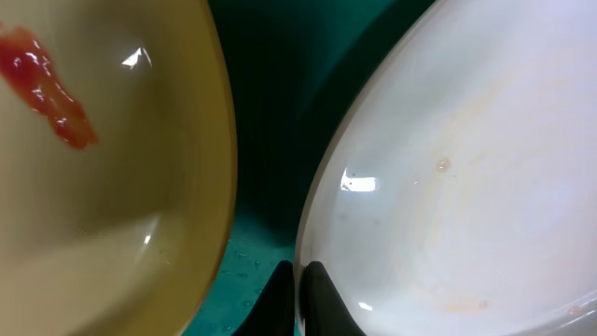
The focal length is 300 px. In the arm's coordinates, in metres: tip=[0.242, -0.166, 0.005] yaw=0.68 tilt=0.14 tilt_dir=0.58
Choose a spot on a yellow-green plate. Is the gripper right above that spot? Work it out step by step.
Yellow-green plate: pixel (104, 140)
Where the gripper would land: (292, 249)
Offset right in the image ~ -0.050 m
Offset up in the image ~ 0.043 m
Image right, in the arm's axes = (cos(yaw), sin(yaw)) = (cos(0.68), sin(0.68)) = (0.778, 0.629)
Image up, in the arm's axes = (-sin(yaw), cos(yaw)) = (-0.629, 0.778)
Move = offset right * image right + offset up * image up = -0.050 * (0.778, 0.629) + 0.043 * (-0.629, 0.778) = (-0.066, 0.002) m
Goal = tip + move = (0.242, -0.166) + (-0.066, 0.002) = (0.176, -0.164) m
Length of the move = sqrt((-0.066)**2 + 0.002**2) = 0.066 m
Lined up (within 0.02 m)? 0.066 >= 0.02, so no
